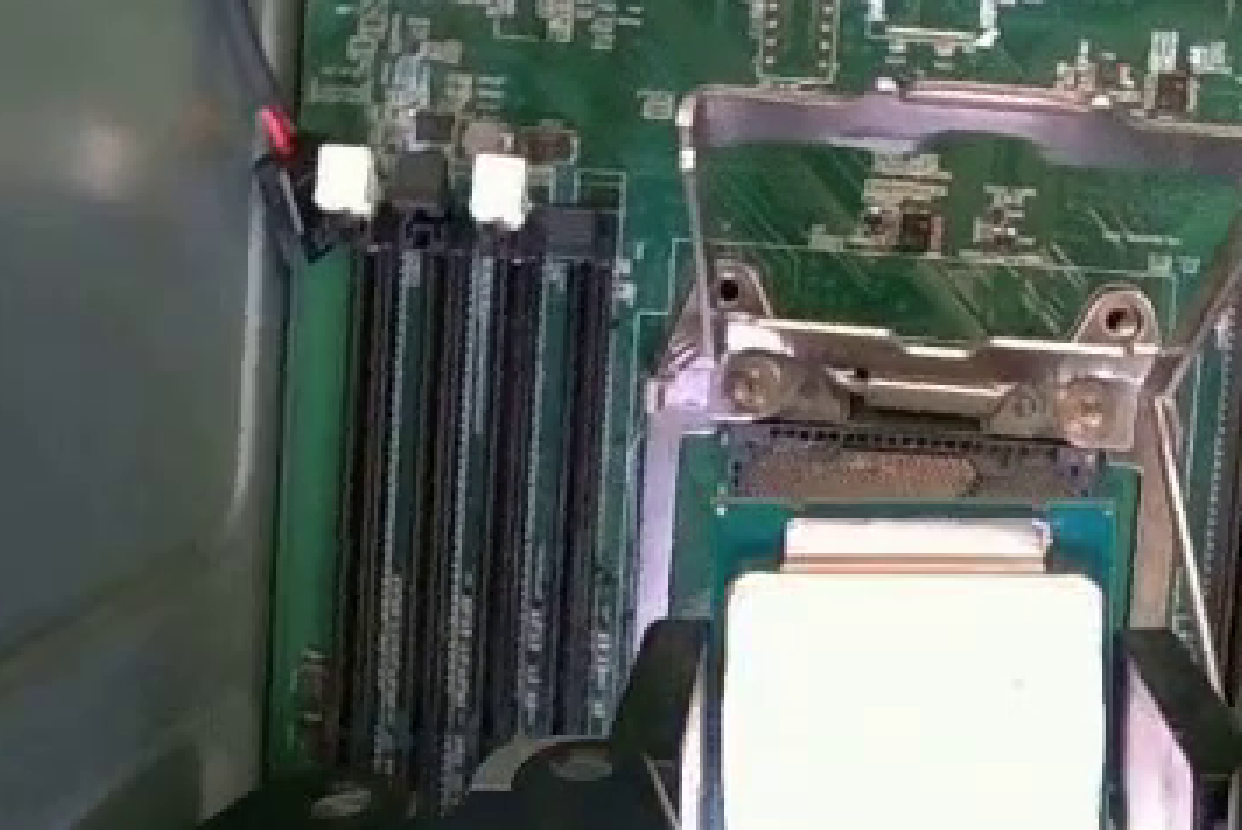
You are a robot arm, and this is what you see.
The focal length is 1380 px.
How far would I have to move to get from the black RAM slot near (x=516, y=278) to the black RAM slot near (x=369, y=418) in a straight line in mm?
It comes to 29 millimeters.
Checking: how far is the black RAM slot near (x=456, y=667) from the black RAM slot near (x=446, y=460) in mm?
Roughly 32 millimeters in a straight line.
